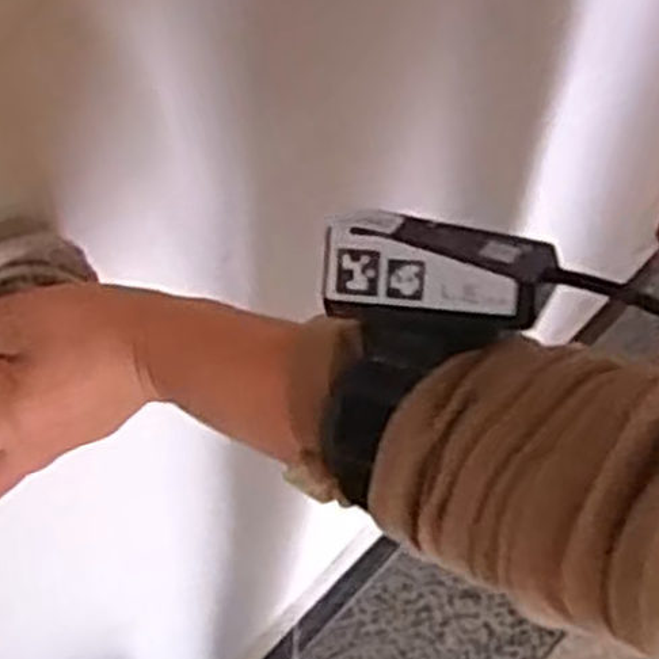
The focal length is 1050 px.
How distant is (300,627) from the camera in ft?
3.476

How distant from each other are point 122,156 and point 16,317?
0.114 metres

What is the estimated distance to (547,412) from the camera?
1.058ft

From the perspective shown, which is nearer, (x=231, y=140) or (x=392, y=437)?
(x=392, y=437)

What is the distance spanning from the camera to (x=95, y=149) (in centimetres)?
45.5

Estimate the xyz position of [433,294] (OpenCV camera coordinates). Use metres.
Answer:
(0.031, -0.010, 0.334)

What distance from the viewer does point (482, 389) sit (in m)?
0.329

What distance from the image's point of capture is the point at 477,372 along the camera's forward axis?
0.332 metres

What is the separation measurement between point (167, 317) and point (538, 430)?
146 millimetres

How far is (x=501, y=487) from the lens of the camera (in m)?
0.315

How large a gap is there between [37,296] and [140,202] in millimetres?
120

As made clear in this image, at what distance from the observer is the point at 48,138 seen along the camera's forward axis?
1.373 ft

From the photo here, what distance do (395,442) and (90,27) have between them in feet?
0.677

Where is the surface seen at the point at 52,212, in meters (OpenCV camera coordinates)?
(-0.118, -0.050, 0.441)

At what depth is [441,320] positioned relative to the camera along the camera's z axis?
1.099 feet

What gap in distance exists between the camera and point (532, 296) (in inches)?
12.76

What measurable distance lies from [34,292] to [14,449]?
0.062 metres

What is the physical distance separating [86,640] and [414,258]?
49.9 centimetres

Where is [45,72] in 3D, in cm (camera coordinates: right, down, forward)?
(-10.9, -9.8, 39.9)
